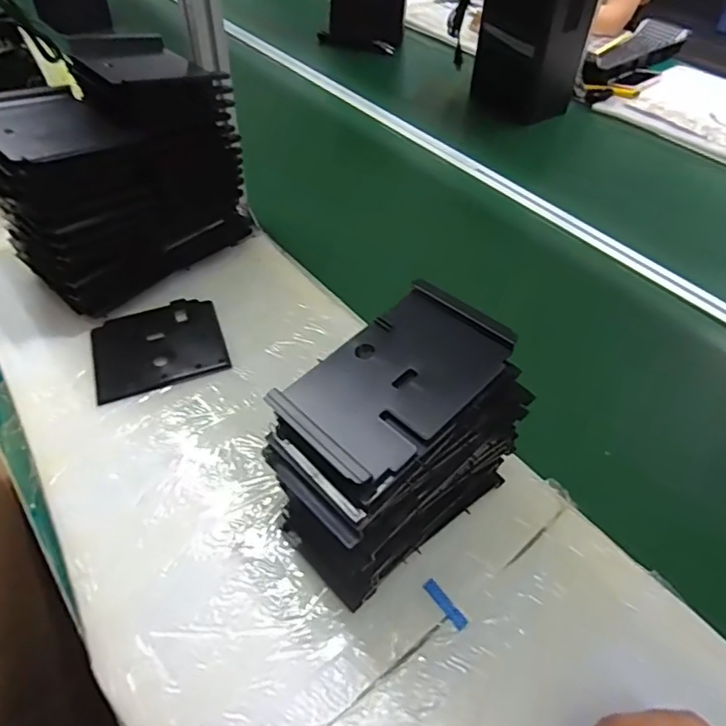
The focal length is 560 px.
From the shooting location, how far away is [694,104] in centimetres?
120.4

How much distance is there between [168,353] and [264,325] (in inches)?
4.91

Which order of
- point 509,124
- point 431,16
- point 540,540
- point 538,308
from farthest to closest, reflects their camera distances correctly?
1. point 431,16
2. point 509,124
3. point 538,308
4. point 540,540

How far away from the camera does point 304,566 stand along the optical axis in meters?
0.534

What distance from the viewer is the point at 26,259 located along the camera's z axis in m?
0.749

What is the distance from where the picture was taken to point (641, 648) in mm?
491

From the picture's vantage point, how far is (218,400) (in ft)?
2.149

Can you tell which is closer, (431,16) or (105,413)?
(105,413)

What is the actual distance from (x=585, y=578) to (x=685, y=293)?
530 mm

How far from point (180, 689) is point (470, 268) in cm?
70.9

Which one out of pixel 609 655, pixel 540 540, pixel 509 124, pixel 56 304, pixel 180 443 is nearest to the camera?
pixel 609 655

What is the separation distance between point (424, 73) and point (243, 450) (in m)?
1.196

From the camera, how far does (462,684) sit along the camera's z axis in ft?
1.566

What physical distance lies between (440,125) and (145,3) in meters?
1.046

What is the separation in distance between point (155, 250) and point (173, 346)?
5.32 inches

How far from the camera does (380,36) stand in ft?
4.589

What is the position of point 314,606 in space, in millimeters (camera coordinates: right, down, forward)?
(-44, 219, 512)

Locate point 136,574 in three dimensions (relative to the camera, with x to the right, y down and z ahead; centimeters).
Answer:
(-21.2, 19.8, 53.3)

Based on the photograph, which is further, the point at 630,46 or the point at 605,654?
the point at 630,46

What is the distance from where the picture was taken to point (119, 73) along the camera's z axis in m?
0.665

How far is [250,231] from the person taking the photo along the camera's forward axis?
0.821 meters

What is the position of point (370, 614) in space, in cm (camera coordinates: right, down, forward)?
(0.7, 22.5, 50.7)
